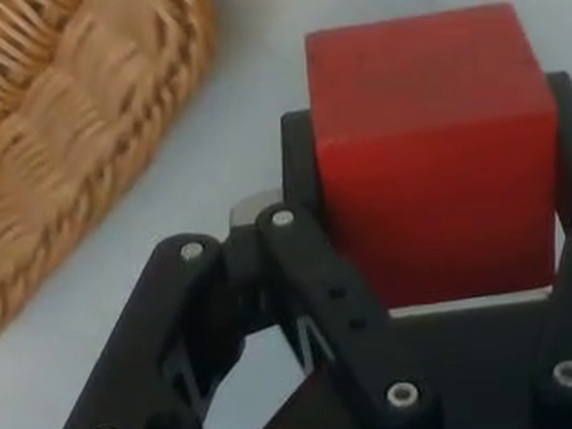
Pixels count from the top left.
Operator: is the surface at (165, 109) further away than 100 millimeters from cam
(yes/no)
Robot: Yes
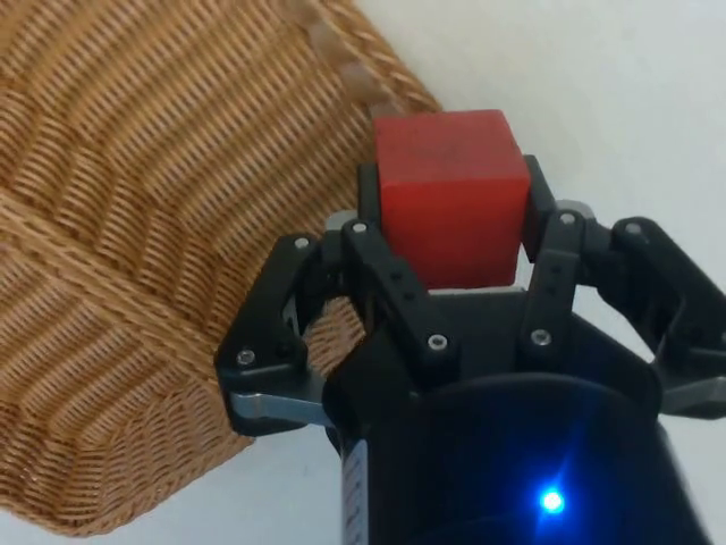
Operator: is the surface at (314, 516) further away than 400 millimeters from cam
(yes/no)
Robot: Yes
